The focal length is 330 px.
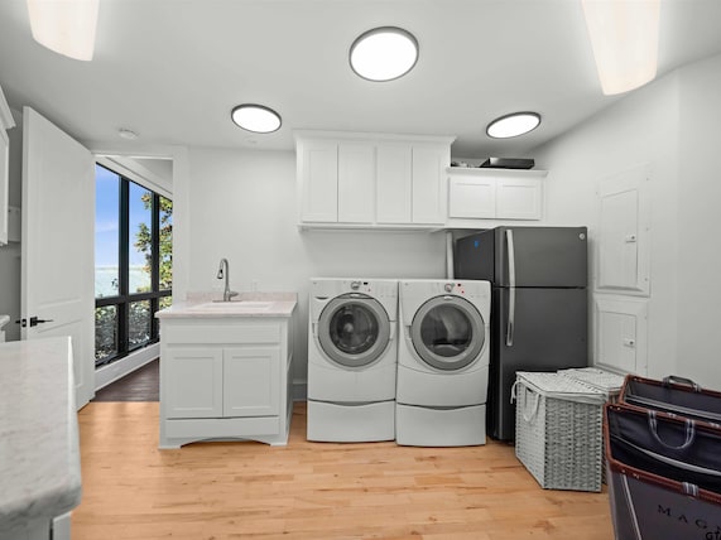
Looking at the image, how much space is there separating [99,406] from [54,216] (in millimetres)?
1599

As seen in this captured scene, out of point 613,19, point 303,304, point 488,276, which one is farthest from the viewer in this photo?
point 303,304

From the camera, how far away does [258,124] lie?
2.44 metres

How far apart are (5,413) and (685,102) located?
9.78ft

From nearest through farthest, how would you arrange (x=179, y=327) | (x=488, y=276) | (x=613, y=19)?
(x=613, y=19), (x=179, y=327), (x=488, y=276)

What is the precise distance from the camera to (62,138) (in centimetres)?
234

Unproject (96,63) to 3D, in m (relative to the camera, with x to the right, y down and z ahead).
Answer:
(-1.45, -1.13, 1.72)

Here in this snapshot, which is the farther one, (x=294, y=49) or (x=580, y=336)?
(x=580, y=336)

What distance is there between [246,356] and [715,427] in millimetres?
2228

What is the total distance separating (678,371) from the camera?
190 centimetres

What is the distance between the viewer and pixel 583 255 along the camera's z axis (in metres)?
2.35

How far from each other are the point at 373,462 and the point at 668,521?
137 cm

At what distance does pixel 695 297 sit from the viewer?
1.86 m

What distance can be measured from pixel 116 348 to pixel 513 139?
466 cm

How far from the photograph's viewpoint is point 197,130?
2573 mm

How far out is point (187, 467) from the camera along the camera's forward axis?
192 cm

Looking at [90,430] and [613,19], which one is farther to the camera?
[90,430]

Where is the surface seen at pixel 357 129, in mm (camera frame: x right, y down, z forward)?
(-30, -1104, 2573)

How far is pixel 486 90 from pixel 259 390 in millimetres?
2426

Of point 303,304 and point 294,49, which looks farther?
point 303,304

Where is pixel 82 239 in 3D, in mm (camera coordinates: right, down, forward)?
(-2321, -258, 2605)

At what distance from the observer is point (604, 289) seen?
7.64 ft

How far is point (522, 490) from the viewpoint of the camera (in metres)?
1.87
